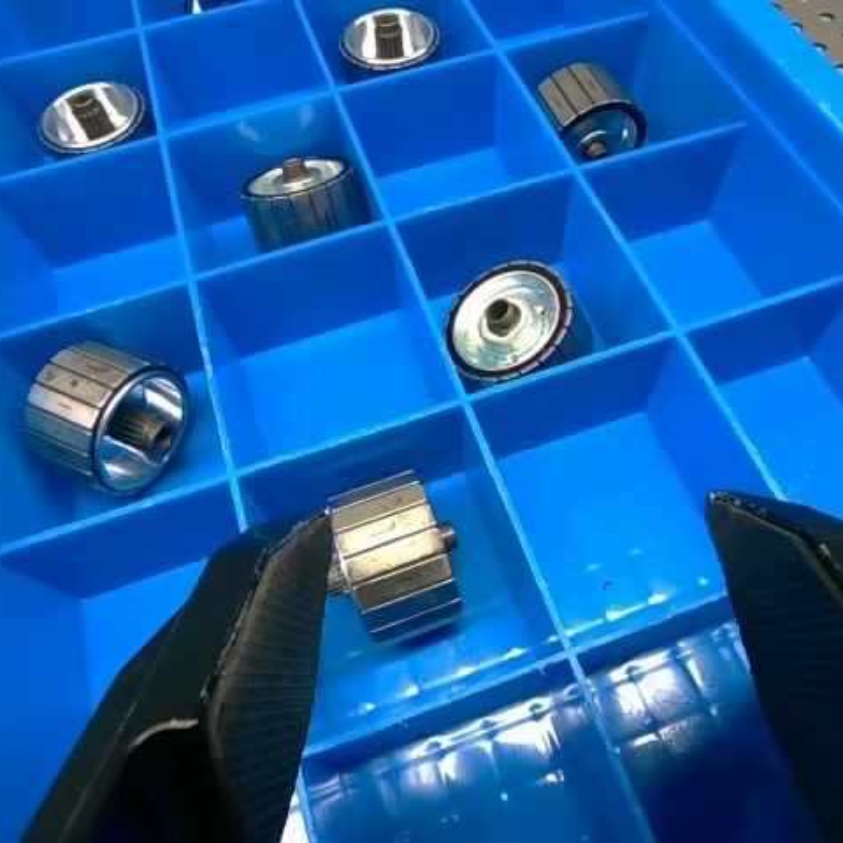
**Question:** Set the gripper width for the metal roller @ (106, 413): how wide is it?
**Answer:** 4 centimetres wide.

**Question:** Along the viewing direction, how far away is the metal roller @ (106, 413)?
**Answer:** 16 centimetres.

